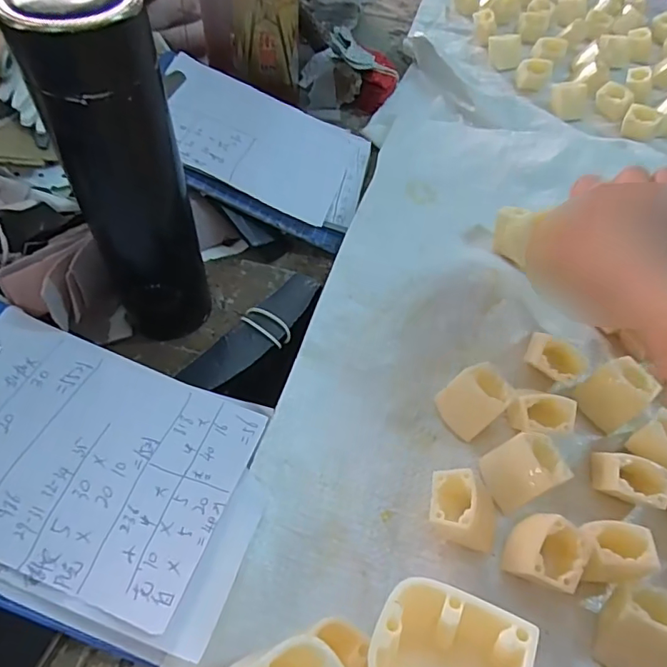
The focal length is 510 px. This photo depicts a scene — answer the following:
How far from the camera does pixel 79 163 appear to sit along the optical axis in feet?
0.90

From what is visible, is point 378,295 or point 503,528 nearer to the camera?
point 503,528

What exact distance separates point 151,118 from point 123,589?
25.0 centimetres

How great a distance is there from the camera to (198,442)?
1.043 ft

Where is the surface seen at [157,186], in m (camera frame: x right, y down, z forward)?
(-0.104, -0.087, 0.305)

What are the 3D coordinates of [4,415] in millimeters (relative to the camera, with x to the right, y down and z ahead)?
(-193, 48, 301)

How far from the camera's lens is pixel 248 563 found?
29.0cm

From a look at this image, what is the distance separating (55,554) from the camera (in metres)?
0.27

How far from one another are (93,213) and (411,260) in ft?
0.75

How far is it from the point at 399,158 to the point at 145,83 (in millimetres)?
293

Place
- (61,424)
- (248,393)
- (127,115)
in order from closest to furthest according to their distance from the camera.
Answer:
(127,115), (61,424), (248,393)

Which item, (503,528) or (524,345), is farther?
(524,345)

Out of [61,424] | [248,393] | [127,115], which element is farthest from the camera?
[248,393]

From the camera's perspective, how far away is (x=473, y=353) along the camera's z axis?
38.7 cm

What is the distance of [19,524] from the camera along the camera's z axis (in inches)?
10.80

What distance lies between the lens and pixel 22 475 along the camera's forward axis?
0.29 metres

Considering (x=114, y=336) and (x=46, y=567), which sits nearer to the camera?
(x=46, y=567)

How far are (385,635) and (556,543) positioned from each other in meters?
0.15

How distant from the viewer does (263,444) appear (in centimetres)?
32.5

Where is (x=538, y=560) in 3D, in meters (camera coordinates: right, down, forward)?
(0.110, 0.122, 0.277)

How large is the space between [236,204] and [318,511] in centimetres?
26.1

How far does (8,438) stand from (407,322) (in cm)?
26.7

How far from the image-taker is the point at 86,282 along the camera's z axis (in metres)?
0.35
